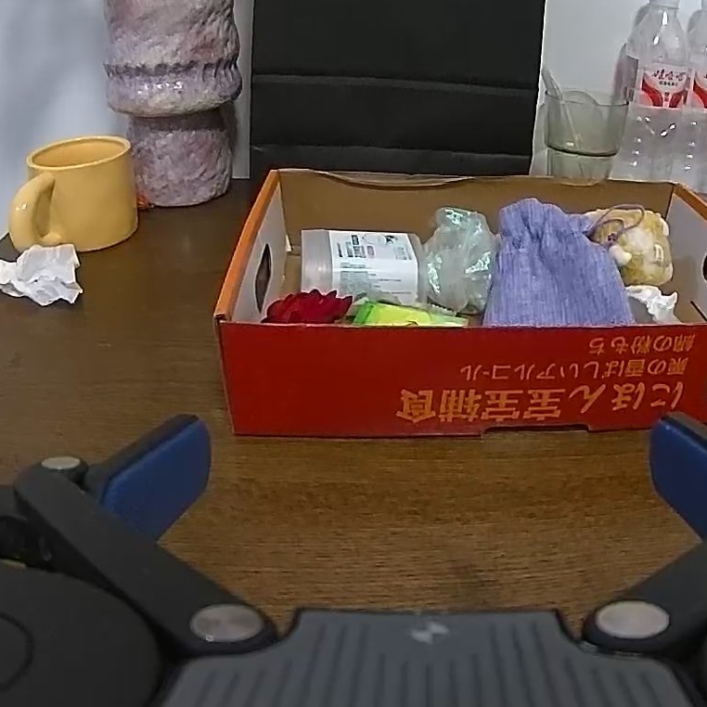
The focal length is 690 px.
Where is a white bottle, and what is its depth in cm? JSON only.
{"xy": [362, 260], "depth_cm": 44.8}
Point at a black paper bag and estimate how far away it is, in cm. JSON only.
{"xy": [398, 19], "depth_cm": 57.4}
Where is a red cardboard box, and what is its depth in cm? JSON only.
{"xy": [510, 386], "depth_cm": 34.4}
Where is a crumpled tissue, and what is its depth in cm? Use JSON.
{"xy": [19, 276], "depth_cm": 45.9}
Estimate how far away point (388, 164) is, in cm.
62.4
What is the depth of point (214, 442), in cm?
34.3
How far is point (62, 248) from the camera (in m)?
0.496
